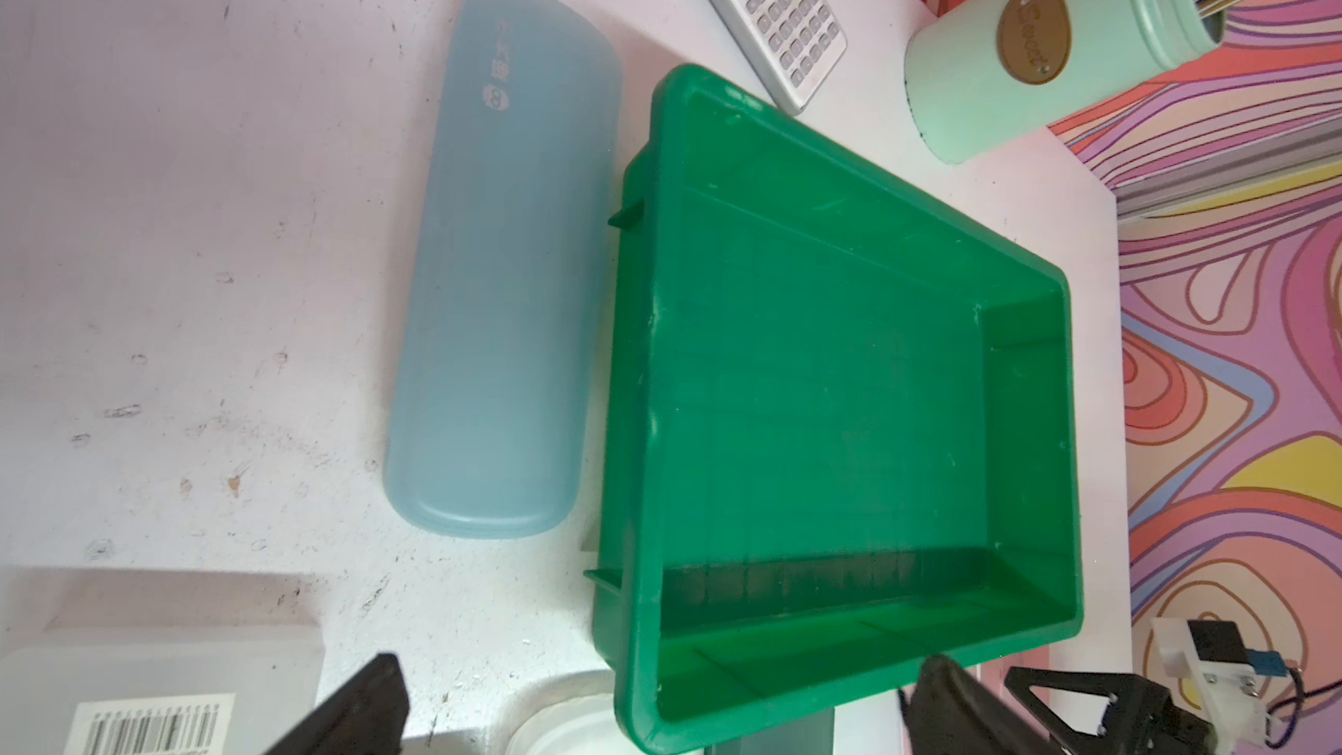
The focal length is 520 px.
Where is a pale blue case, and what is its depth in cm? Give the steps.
Position in the image: (501, 270)
Opposite edges: (417, 247), (606, 270)
Size in the image = sqrt((606 - 417)**2 + (270 - 247)**2) = 190 px
Actual size ~ 7.6 cm
Depth = focal length * actual size / size in the image = 520 * 7.6 / 190 = 20.8 cm
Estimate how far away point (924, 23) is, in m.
0.433
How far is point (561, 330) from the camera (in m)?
0.220
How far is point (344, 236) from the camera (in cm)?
19.4
